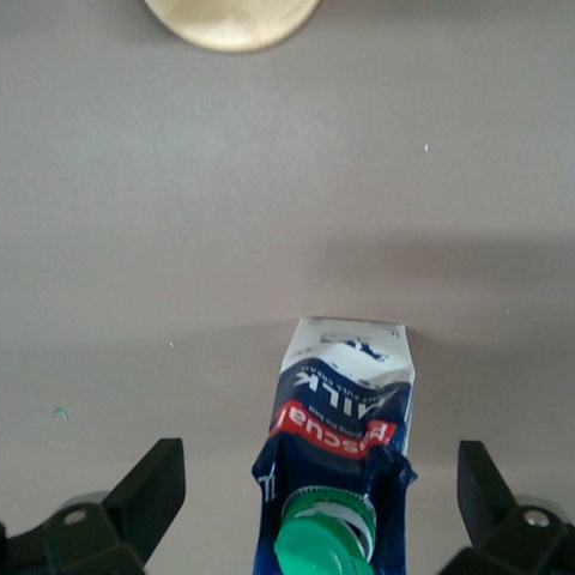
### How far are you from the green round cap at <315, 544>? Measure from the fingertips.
2.8 cm.

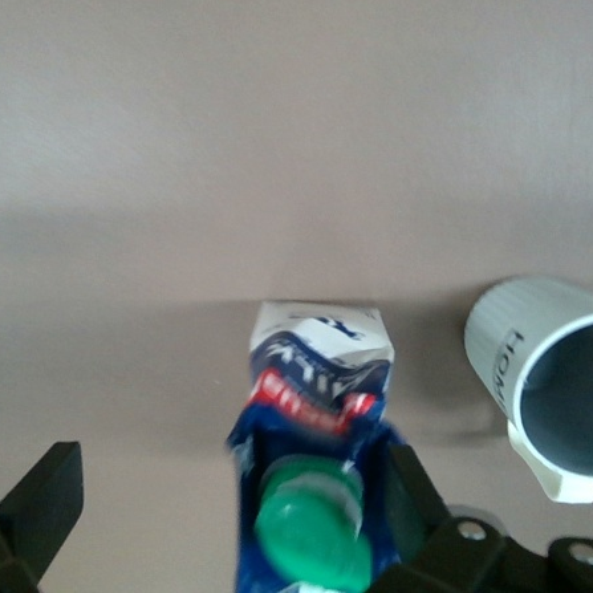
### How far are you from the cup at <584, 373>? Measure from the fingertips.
24.0 cm.

